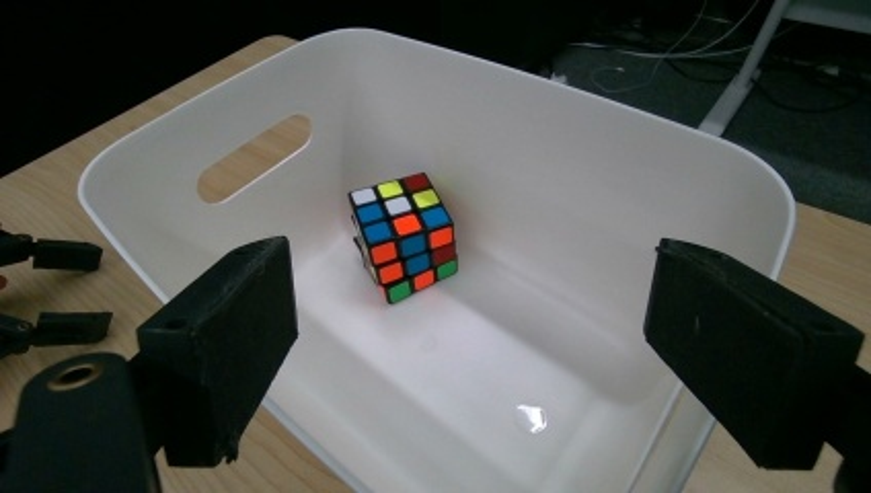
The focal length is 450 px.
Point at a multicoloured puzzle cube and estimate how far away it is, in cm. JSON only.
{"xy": [403, 222], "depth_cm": 28.1}
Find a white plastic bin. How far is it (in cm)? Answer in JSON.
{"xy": [422, 385], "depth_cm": 27.5}
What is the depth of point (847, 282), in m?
0.30
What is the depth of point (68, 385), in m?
0.06
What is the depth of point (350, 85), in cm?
29.6
